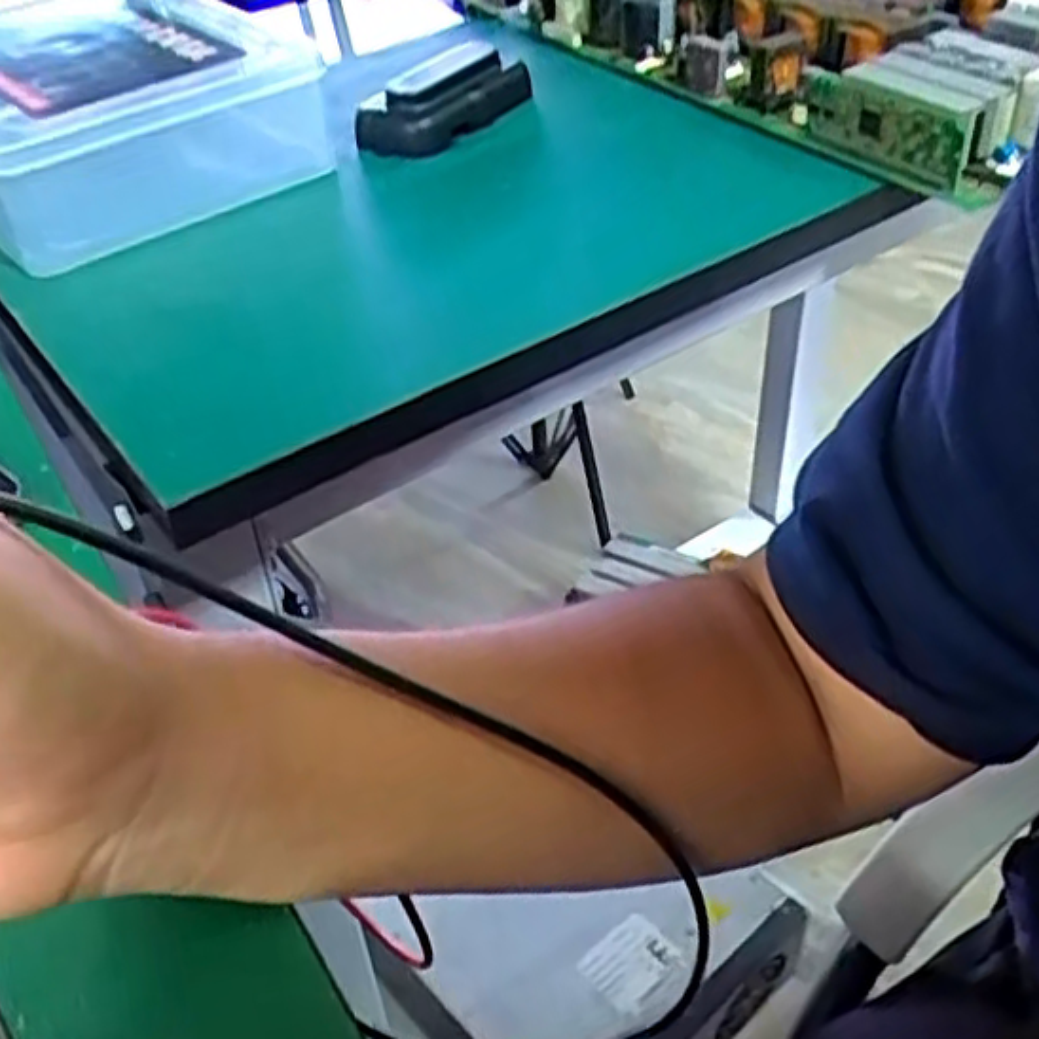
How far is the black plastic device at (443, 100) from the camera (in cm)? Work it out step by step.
Edges: (362, 151), (522, 61)
Physical size ≈ 9.6 cm
Apparent size = √((522 − 362)² + (151 − 61)²) = 184 px
Focal length ≈ 1110 px
Depth = focal length × physical size ÷ apparent size = 1110 × 9.6 ÷ 184 = 57.9 cm
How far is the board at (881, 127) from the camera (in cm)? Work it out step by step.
Edges: (803, 89), (970, 150)
Physical size ≈ 8.2 cm
Apparent size = √((970 − 803)² + (150 − 89)²) = 178 px
Depth = focal length × physical size ÷ apparent size = 1110 × 8.2 ÷ 178 = 51.1 cm
